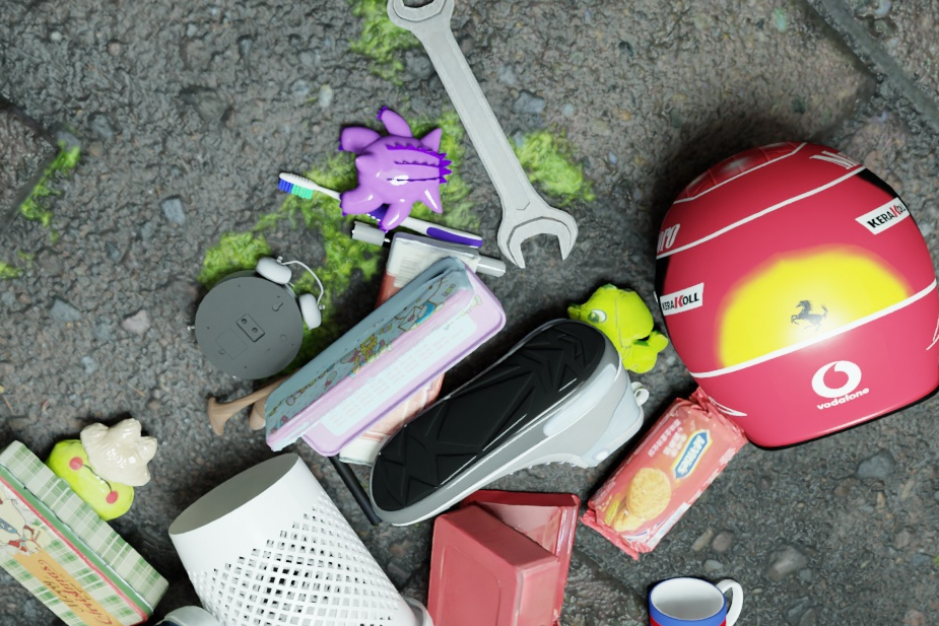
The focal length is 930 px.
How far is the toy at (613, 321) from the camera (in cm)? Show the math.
Edges: (575, 304), (649, 371)
Physical size ≈ 9.1 cm
Apparent size = √((649 − 575)² + (371 − 304)²) = 100 px
Distance from the camera = focal length × physical size / apparent size = 930 × 9.1 / 100 = 84.6 cm
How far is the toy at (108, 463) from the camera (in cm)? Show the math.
Edges: (57, 442), (127, 511)
Physical size ≈ 9.2 cm
Apparent size = √((127 − 57)² + (511 − 442)²) = 98 px
Distance from the camera = focal length × physical size / apparent size = 930 × 9.2 / 98 = 87.3 cm
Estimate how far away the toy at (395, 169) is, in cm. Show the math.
Edges: (387, 107), (387, 231)
Physical size ≈ 10.4 cm
Apparent size = 231 − 107 = 124 px
Distance from the camera = focal length × physical size / apparent size = 930 × 10.4 / 124 = 78.0 cm
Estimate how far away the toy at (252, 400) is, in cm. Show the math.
Edges: (207, 400), (287, 378)
Physical size ≈ 7.6 cm
Apparent size = √((287 − 207)² + (400 − 378)²) = 83 px
Distance from the camera = focal length × physical size / apparent size = 930 × 7.6 / 83 = 85.2 cm
